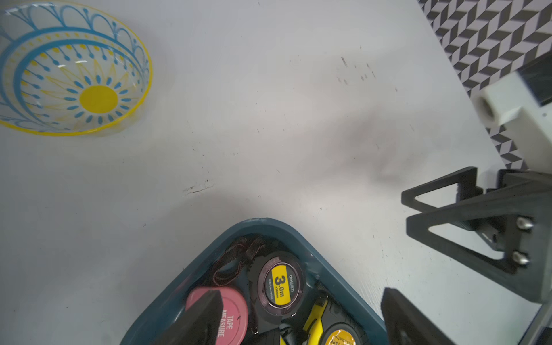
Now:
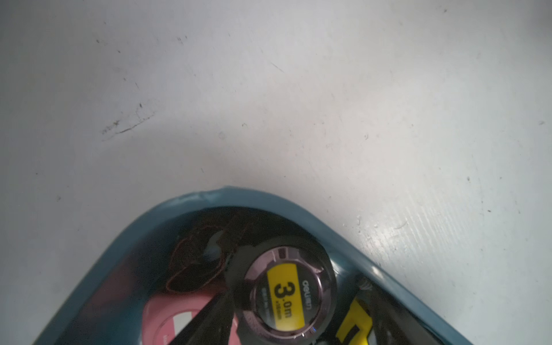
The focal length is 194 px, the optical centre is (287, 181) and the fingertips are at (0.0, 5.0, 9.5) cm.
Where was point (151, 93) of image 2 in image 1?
[214, 175]
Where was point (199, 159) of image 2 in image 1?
[233, 211]
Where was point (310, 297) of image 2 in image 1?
[293, 284]
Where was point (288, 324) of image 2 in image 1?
[281, 300]
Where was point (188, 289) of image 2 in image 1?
[221, 283]
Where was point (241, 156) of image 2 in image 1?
[255, 212]
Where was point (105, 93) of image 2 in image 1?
[190, 172]
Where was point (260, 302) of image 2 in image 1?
[267, 287]
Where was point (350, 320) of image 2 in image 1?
[312, 317]
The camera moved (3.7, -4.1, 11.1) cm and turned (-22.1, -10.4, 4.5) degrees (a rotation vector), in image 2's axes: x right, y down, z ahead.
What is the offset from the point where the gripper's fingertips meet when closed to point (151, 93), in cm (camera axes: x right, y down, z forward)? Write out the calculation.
Same point in image 1: (214, 175)
Lens distortion: small
Corrected for the turn = (214, 175) rotated by (22.1, 10.4, -4.5) degrees = (245, 102)
Disparity in x = 245 - 151 = 94 px
Pixels from centre = 245 - 287 = -42 px
Depth = (focal length * move right - pixels from centre * move ahead) / disparity = (194 * 3.7 - (-42) * 11.1) / 94 = (717.8 - (-466.2)) / 94 = 1184 / 94 = 12.6 cm
Right of the camera ≈ -8.9 cm
Down from the camera ≈ -5.4 cm
Offset = (right, down, depth) - fingertips = (-8.9, -5.4, 12.6) - (0.0, 5.0, 9.5) = (-8.9, -10.4, 3.1) cm
Between the fingers? no
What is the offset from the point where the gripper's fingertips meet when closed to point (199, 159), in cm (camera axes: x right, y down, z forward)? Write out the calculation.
Same point in image 1: (233, 211)
Lens distortion: small
Corrected for the turn = (233, 211) rotated by (22.1, 10.4, -4.5) degrees = (269, 138)
Disparity in x = 269 - 199 = 70 px
Pixels from centre = 269 - 287 = -18 px
Depth = (focal length * move right - pixels from centre * move ahead) / disparity = (194 * 3.7 - (-18) * 11.1) / 70 = (717.8 - (-199.8)) / 70 = 917.6 / 70 = 13.1 cm
Right of the camera = (x - centre x) * depth / focal length = (199 - 287) * 13.1 / 194 = -5.9 cm
Down from the camera = (y - centre y) * depth / focal length = (159 - 181) * 13.1 / 194 = -1.5 cm
Offset = (right, down, depth) - fingertips = (-5.9, -1.5, 13.1) - (0.0, 5.0, 9.5) = (-5.9, -6.5, 3.6) cm
Between the fingers? no
